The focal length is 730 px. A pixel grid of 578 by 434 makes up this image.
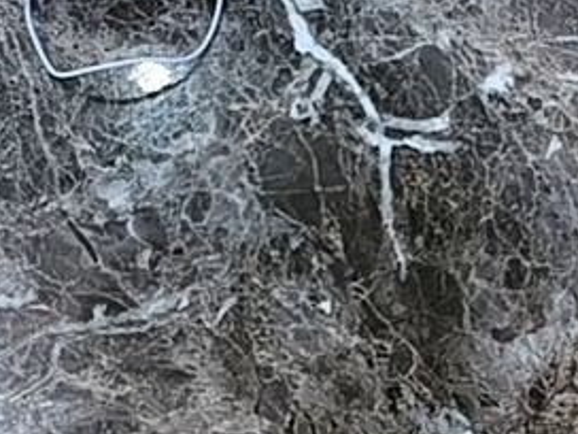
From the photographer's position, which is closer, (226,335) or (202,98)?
(226,335)

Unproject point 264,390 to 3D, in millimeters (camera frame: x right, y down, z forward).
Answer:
(-8, 53, 221)

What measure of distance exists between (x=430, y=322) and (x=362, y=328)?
22 mm

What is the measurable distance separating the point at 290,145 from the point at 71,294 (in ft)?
0.29

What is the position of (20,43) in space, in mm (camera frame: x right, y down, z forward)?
(-101, -62, 255)

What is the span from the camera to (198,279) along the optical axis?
0.758 ft

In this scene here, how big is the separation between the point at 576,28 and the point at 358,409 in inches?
6.32

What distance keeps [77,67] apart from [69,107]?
0.02m

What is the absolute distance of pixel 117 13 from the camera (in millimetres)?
257

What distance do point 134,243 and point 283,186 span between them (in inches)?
2.06

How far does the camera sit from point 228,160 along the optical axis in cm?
24.1

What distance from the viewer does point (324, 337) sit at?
22.6 cm

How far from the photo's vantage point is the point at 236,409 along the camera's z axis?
220 millimetres

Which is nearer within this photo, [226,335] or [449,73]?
[226,335]

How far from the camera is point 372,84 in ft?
0.81

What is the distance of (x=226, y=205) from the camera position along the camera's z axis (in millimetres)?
237

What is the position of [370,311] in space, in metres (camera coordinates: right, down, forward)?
(0.025, 0.030, 0.227)

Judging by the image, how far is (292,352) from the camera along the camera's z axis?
224mm

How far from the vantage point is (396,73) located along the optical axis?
24.9 centimetres

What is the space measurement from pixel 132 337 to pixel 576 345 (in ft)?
0.47

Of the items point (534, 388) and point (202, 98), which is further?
point (202, 98)
